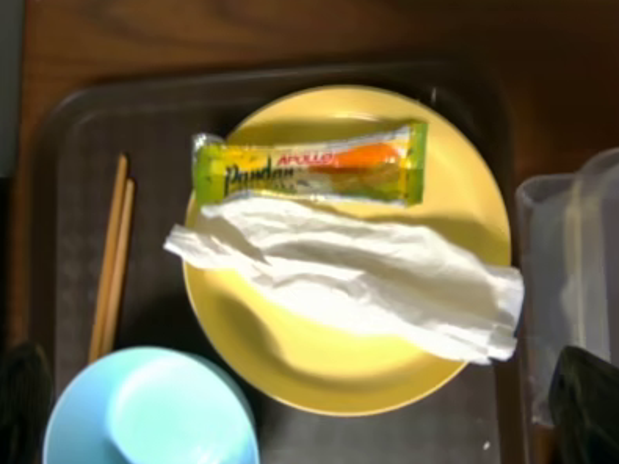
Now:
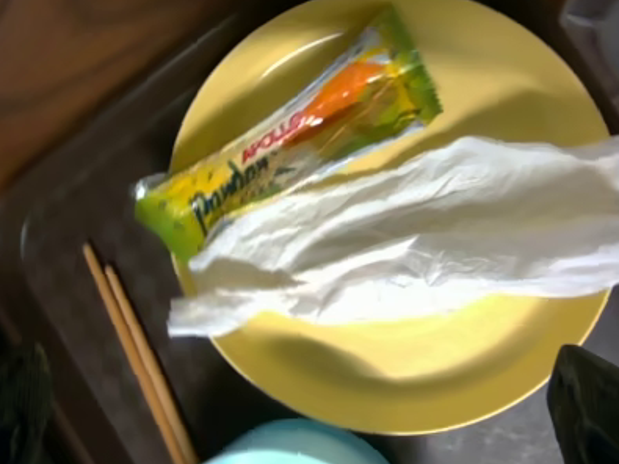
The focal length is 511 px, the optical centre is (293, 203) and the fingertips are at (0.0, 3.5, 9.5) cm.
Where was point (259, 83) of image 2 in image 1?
[314, 120]
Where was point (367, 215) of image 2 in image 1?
[336, 243]
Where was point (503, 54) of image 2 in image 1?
[474, 190]
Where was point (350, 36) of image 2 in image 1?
[391, 126]
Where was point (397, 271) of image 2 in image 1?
[339, 287]
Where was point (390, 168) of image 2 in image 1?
[368, 221]
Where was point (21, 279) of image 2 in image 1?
[54, 156]
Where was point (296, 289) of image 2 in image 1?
[263, 266]
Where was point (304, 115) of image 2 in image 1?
[334, 157]
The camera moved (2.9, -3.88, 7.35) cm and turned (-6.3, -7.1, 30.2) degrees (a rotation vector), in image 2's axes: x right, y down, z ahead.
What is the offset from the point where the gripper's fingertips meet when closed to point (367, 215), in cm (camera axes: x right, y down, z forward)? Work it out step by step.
Same point in image 1: (336, 243)
Lens distortion: small
With the camera's turn undone = (336, 243) rotated by (6.3, 7.1, -30.2) degrees = (398, 145)
Disparity in y = 145 - 215 = -70 px
Pixels from centre = 145 - 203 = -58 px
Depth = (focal length × move down - pixels from centre × move ahead) / disparity = (511 × (-3.88) - (-58) × 7.35) / (-70) = (-1982.68 - (-426.3)) / (-70) = -1556.38 / (-70) = 22.2 cm
Right of the camera = (x - centre x) × depth / focal length = (367 - 293) × 22.2 / 511 = 3.2 cm
Down from the camera = (y - centre y) × depth / focal length = (215 - 203) × 22.2 / 511 = 0.5 cm
From the fingertips = (right, down, depth) - fingertips = (3.2, 0.5, 22.2) - (0.0, 3.5, 9.5) = (3.2, -3.0, 12.7) cm
Would the fingertips close on that exact spot? no
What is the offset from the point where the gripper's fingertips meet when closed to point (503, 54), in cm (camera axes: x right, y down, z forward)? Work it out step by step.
Same point in image 1: (474, 190)
Lens distortion: small
With the camera's turn undone = (474, 190) rotated by (6.3, 7.1, -30.2) degrees = (501, 21)
Disparity in y = 21 - 54 = -33 px
Pixels from centre = 21 - 203 = -182 px
Depth = (focal length × move down - pixels from centre × move ahead) / disparity = (511 × (-3.88) - (-182) × 7.35) / (-33) = (-1982.68 - (-1337.7)) / (-33) = -644.98 / (-33) = 19.5 cm
Right of the camera = (x - centre x) × depth / focal length = (503 - 293) × 19.5 / 511 = 8.0 cm
Down from the camera = (y - centre y) × depth / focal length = (54 - 203) × 19.5 / 511 = -5.7 cm
From the fingertips = (right, down, depth) - fingertips = (8.0, -5.7, 19.5) - (0.0, 3.5, 9.5) = (8.0, -9.2, 10.0) cm
Would the fingertips close on that exact spot? no
